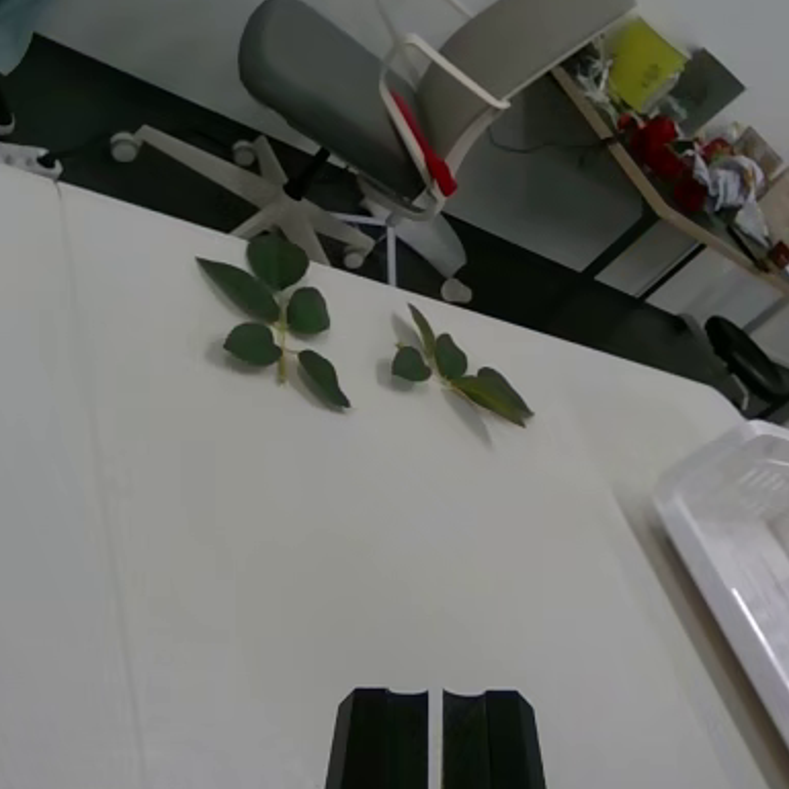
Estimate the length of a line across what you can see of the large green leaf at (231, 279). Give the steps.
Physical size: about 5.5 cm
Opposite edges: (207, 260), (277, 316)
Apparent size = sqrt((277 - 207)^2 + (316 - 260)^2) = 90 px
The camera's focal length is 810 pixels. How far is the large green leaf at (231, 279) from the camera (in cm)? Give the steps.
Depth = focal length * physical size / apparent size = 810 * 5.5 / 90 = 49.5 cm
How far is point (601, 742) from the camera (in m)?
0.45
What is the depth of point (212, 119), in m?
2.17
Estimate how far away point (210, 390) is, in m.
0.42
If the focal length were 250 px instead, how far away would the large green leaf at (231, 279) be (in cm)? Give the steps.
Depth = focal length * physical size / apparent size = 250 * 5.5 / 90 = 15.3 cm
